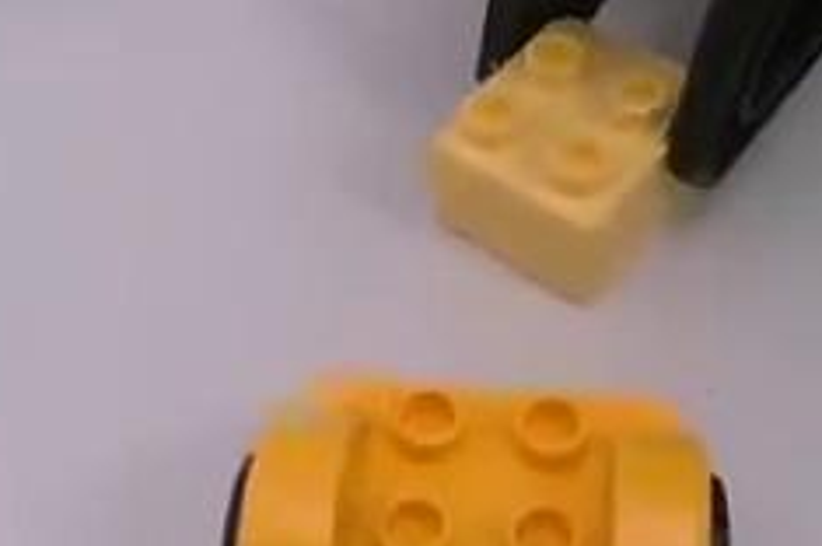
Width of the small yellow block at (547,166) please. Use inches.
1.4 in
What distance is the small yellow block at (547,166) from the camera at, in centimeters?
20.6 cm
